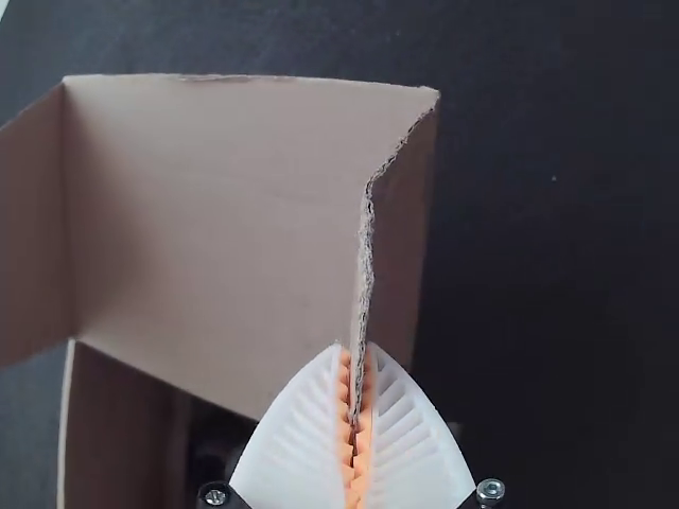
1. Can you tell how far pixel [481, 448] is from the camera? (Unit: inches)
10.5 in from the camera.
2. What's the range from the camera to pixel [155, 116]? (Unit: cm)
I'd estimate 19.3 cm.
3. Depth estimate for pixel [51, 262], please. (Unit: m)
I'd estimate 0.225 m.
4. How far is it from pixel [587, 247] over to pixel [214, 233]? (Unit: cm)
The distance is about 17.1 cm.
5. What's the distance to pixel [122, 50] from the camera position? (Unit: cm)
The depth is 39.3 cm.
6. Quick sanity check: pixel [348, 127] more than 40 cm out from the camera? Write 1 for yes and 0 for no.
0
